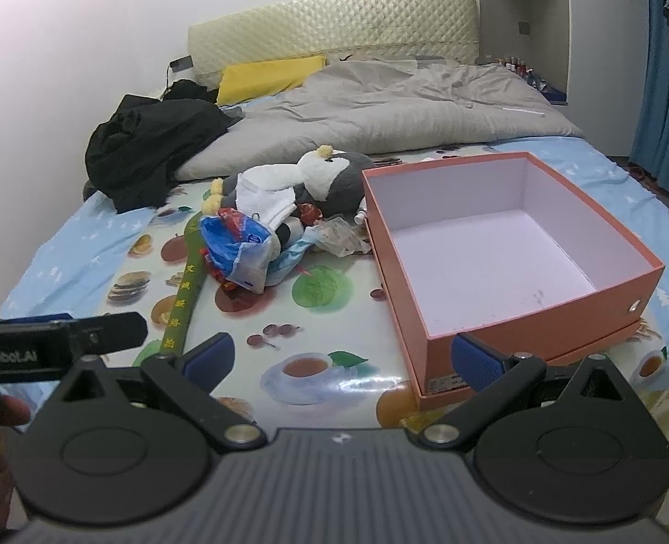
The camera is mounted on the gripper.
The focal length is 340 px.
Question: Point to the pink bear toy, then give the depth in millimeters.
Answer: There isn't a pink bear toy in this view.

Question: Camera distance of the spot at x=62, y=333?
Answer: 117 mm.

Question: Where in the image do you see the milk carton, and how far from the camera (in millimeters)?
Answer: I'd need a view that shows the milk carton, and this one doesn't.

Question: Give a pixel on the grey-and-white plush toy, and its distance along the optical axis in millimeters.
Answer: x=333, y=177, 566 mm

